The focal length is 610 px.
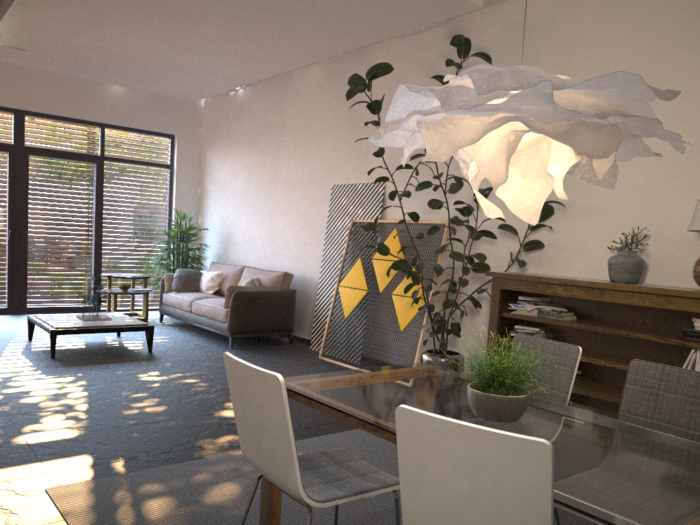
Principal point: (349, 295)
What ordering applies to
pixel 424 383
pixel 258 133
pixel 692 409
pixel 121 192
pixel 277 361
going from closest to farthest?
pixel 692 409, pixel 424 383, pixel 277 361, pixel 258 133, pixel 121 192

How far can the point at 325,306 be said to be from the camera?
7.25 metres

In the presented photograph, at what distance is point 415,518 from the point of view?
1701mm

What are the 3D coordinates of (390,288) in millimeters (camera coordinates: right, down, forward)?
(442, -83, 6579)

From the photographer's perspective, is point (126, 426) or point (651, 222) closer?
point (126, 426)

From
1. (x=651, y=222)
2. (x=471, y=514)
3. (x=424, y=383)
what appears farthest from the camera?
(x=651, y=222)

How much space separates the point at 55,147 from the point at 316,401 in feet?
26.9

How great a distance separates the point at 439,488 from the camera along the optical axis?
63.3 inches

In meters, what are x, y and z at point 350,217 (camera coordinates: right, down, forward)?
(0.00, -0.91, 7.03)

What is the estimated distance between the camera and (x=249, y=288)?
291 inches

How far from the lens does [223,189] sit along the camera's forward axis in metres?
9.57

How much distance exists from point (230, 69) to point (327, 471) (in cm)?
655

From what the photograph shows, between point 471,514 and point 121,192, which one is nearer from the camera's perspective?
point 471,514

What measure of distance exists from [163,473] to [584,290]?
308 centimetres

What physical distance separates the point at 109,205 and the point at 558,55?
714cm

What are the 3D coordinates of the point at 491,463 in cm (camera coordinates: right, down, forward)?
(35, 41, 149)

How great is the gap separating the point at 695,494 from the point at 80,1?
20.4ft

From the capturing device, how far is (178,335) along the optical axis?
7.79 m

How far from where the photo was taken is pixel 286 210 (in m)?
8.16

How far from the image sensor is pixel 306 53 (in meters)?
6.82

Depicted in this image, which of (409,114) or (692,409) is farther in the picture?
(692,409)

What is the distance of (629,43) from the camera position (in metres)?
4.51

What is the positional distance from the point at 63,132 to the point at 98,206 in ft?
3.80
